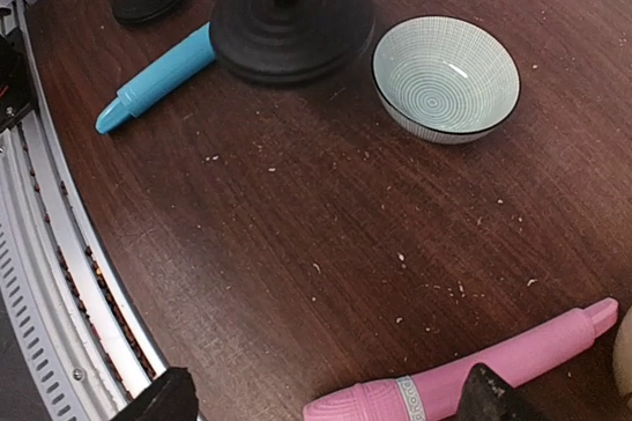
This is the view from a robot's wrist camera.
What move in the gripper's own frame would carry the fingertips to the stand at (x=292, y=23)?
[a] 0.020 meters right, 0.083 meters up, 0.200 meters forward [b] 0.020 meters left, 0.083 meters up, 0.200 meters forward [c] 0.020 meters right, 0.083 meters down, 0.200 meters forward [d] 0.020 meters left, 0.083 meters down, 0.200 meters forward
=> b
Relative to the gripper, how far over to the left or right is the white bowl at (x=446, y=78)?
[a] 0.105 meters left [b] 0.105 meters right
=> b
From fingertips to the pink microphone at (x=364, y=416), what's the distance?
[a] 0.032 meters [b] 0.134 meters [c] 0.066 meters
=> b
